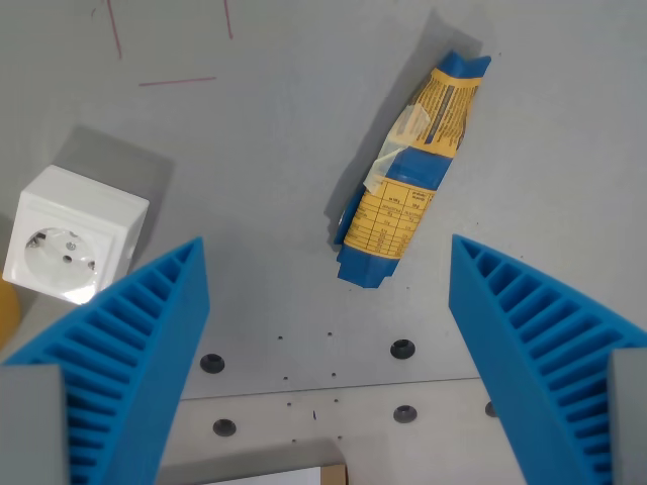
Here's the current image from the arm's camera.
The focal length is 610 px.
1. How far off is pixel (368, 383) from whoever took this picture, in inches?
18.1 in.
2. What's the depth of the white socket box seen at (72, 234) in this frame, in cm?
36.6 cm.
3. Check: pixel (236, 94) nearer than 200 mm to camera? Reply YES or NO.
NO.
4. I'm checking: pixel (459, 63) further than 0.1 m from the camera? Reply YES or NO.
YES.
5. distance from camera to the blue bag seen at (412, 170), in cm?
36.2 cm.
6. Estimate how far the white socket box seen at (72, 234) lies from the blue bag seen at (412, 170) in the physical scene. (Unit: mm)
205 mm.
